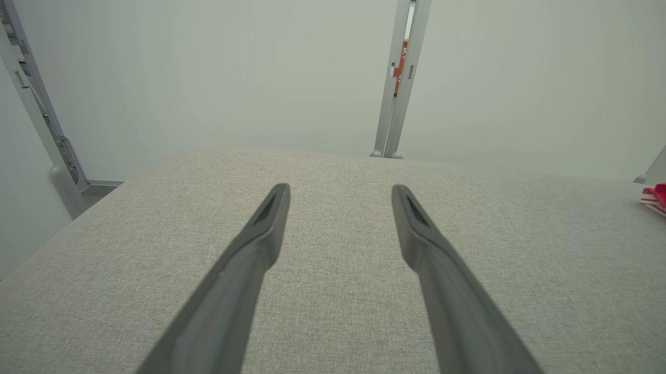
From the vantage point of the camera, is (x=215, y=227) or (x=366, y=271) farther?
(x=215, y=227)

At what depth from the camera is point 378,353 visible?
0.187 meters

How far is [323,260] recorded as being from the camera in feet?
0.833

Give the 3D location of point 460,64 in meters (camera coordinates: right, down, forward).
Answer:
(0.353, -0.308, 0.696)

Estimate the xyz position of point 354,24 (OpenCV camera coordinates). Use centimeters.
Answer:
(5.7, -39.2, 65.4)

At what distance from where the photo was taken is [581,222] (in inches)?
13.24

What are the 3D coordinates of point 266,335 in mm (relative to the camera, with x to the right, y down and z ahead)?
(-51, 124, 193)

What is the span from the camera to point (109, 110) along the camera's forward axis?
2.448ft

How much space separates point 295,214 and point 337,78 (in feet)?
1.717

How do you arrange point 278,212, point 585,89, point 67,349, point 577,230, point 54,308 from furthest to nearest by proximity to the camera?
point 585,89, point 577,230, point 54,308, point 67,349, point 278,212

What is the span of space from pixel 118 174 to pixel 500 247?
109.1 centimetres

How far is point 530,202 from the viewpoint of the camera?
1.217ft

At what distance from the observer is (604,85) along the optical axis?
0.716 metres

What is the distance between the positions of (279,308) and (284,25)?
672mm

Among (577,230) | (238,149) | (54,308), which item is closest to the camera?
(54,308)

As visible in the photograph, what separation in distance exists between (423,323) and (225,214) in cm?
23.8

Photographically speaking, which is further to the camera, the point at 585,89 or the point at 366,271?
the point at 585,89

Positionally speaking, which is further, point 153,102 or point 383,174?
point 153,102

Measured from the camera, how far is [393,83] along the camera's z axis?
2.382 ft

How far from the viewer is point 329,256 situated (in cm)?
25.9

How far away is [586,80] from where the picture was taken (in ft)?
2.333

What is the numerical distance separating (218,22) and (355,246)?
68.1 cm
